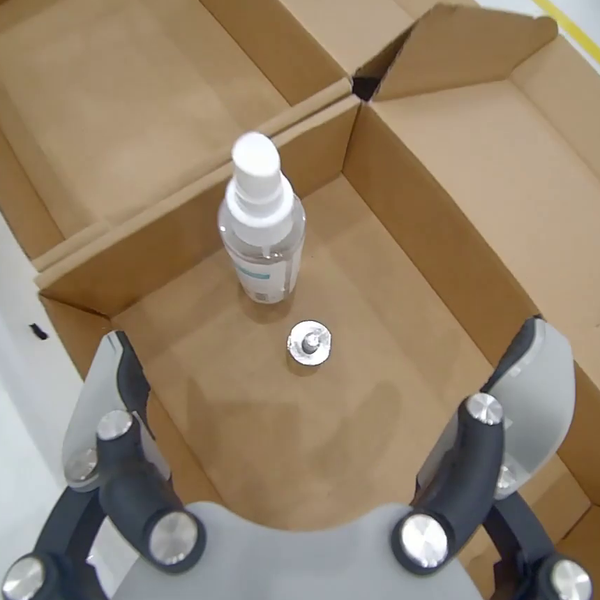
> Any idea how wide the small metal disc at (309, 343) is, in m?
Roughly 0.025 metres.
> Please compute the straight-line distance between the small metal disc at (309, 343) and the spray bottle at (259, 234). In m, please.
I'd say 0.075 metres.
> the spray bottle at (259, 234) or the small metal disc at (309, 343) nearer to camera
Going with the spray bottle.
